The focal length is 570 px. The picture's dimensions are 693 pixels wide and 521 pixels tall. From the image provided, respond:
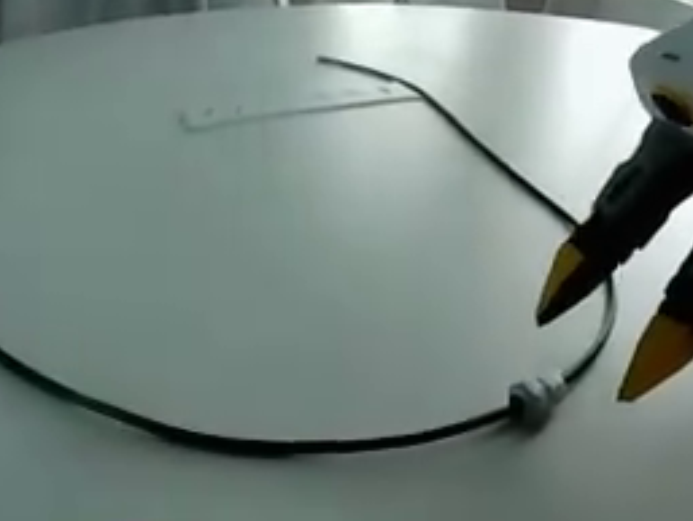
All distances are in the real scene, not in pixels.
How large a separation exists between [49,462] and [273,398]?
0.411 ft

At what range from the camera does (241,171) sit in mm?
497

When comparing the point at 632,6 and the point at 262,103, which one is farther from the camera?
the point at 632,6

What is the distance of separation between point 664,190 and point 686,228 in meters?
0.279

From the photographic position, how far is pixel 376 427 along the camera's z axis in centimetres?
27.7

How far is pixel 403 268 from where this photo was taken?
1.280 feet

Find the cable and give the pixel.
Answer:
(200, 438)

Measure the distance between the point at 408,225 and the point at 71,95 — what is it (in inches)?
19.26

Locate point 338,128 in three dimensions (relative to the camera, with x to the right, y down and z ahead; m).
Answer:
(-0.012, -0.137, 0.589)

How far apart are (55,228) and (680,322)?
0.428m

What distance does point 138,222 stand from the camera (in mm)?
419

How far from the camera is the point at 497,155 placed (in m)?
0.570

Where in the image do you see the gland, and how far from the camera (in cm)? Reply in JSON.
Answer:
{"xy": [529, 406], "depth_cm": 27.4}

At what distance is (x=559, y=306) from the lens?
0.920ft

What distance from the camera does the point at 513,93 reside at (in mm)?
771

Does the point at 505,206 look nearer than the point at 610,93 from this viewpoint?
Yes

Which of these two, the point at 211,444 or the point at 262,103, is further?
the point at 262,103

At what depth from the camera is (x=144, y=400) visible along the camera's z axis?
0.924 feet

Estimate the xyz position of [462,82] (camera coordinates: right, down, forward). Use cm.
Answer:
(15.6, -25.6, 78.0)
